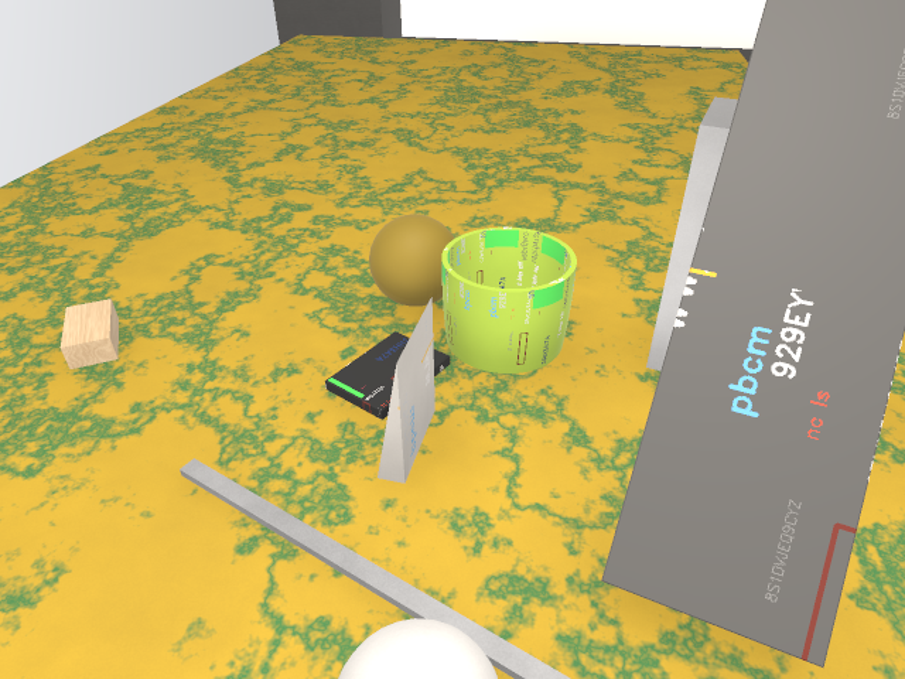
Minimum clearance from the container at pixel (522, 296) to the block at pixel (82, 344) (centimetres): 18.7
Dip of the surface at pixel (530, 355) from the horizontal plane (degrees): 86
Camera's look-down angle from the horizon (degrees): 36
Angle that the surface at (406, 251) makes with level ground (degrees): 50
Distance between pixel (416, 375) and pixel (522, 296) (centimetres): 7.5
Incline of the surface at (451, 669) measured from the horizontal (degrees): 24
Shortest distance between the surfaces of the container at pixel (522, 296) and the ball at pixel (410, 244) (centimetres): 0.4
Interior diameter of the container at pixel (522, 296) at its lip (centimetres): 6.7
